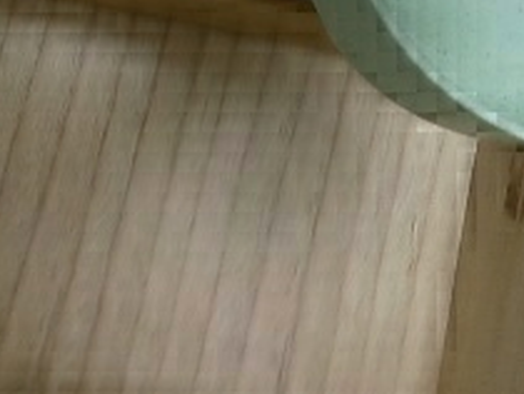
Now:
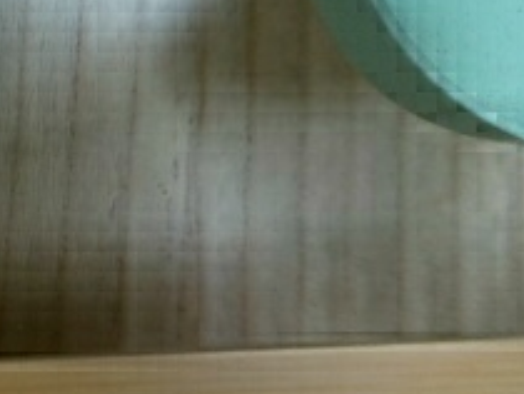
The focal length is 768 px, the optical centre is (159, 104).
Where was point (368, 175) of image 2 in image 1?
[172, 359]
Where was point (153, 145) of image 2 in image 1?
[24, 307]
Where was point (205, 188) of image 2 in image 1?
[54, 345]
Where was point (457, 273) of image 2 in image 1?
out of view
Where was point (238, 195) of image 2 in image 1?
[76, 355]
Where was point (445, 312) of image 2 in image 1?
out of view
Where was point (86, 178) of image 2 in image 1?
out of view
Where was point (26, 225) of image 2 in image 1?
out of view
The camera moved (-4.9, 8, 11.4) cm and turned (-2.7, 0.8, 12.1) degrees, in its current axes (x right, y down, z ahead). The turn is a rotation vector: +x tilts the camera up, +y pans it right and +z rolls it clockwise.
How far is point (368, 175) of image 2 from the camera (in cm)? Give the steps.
Same point in image 1: (172, 359)
Lens distortion: small
With the camera's turn undone = (172, 359) rotated by (2.7, -0.8, -12.1) degrees = (210, 312)
Disparity in x = 210 - 368 = -158 px
Pixels from centre = 210 - 159 = 51 px
Depth = (focal length * move right - pixels from centre * move ahead) / disparity = (768 * (-4.9) - 51 * 11.4) / (-158) = (-3763.2 - 581.4) / (-158) = -4344.6 / (-158) = 27.5 cm
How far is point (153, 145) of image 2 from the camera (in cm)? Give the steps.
Same point in image 1: (24, 307)
Lens distortion: small
With the camera's turn undone = (24, 307) rotated by (2.7, -0.8, -12.1) degrees = (56, 294)
Disparity in y = 294 - 145 = 149 px
Pixels from centre = 294 - 104 = 190 px
Depth = (focal length * move down - pixels from centre * move ahead) / disparity = (768 * 8 - 190 * 11.4) / 149 = (6144 - 2166) / 149 = 3978 / 149 = 26.7 cm
